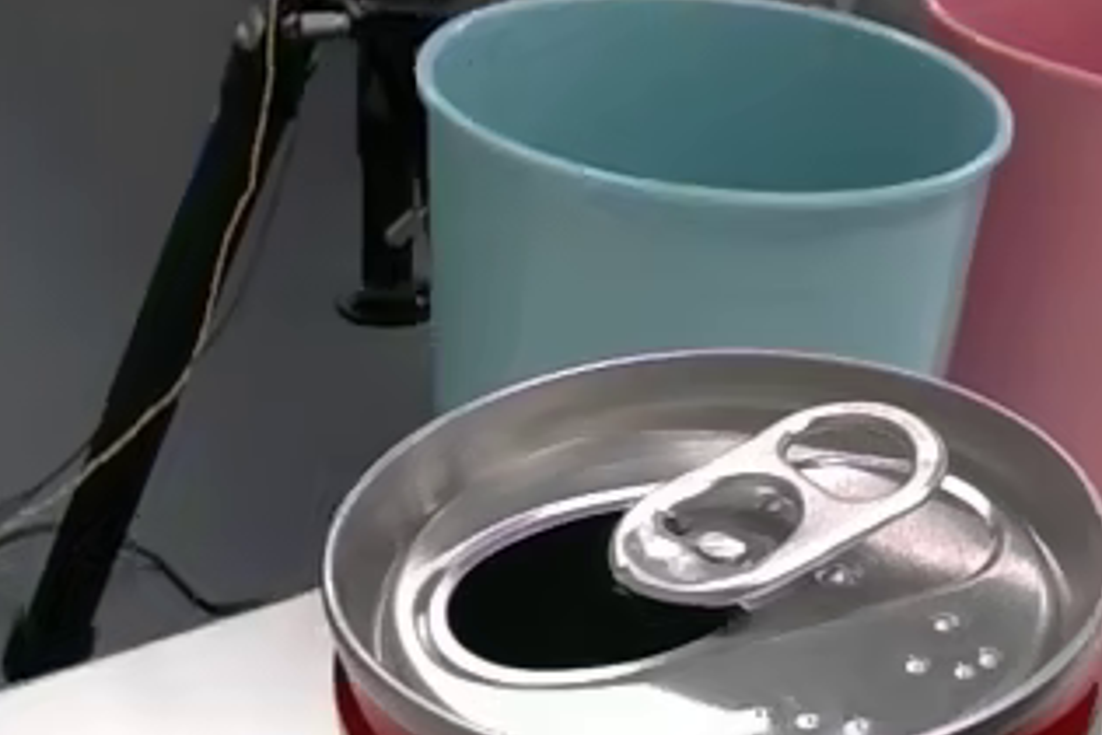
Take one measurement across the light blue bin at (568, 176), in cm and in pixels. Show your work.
Real size ≈ 14.4 cm
Opposite edges: (433, 207), (994, 164)
Apparent size = √((994 − 433)² + (207 − 164)²) = 563 px
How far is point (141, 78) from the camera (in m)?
3.180
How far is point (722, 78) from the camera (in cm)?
45.7
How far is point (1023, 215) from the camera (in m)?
0.452
